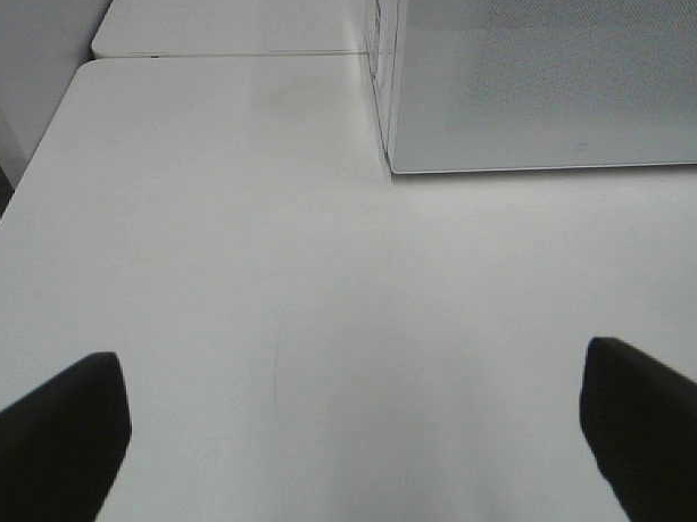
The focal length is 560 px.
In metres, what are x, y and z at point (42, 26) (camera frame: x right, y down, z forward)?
(-0.322, -0.247, 0.585)

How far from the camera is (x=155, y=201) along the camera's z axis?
20.64 inches

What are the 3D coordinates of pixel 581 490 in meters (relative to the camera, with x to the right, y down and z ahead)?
(0.144, 0.142, 0.358)

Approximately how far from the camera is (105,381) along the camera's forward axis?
11.2 cm

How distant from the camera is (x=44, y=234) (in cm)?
49.6

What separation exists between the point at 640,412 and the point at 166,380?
0.358 meters

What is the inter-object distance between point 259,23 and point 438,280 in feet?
1.574

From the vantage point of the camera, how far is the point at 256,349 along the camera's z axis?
42.1 cm

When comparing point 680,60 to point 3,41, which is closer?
point 680,60

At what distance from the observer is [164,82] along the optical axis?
2.149 feet

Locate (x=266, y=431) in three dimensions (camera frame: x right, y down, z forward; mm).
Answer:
(-54, 113, 381)

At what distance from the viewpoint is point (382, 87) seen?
1.772 feet

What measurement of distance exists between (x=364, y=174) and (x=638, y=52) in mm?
255

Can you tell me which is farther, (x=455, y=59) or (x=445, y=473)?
(x=455, y=59)

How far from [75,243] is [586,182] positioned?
18.66 inches

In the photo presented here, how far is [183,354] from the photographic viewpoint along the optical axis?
1.372 feet

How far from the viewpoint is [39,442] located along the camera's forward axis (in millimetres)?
91

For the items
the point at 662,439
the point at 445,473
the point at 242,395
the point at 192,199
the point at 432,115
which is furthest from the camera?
the point at 192,199

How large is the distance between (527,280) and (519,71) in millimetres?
173

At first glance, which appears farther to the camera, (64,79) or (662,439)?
(64,79)

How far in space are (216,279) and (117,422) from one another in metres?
0.353

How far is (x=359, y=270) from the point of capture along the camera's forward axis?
0.472m

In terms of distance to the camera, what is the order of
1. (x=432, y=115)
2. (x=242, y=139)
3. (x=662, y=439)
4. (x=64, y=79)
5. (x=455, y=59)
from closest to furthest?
(x=662, y=439)
(x=455, y=59)
(x=432, y=115)
(x=242, y=139)
(x=64, y=79)
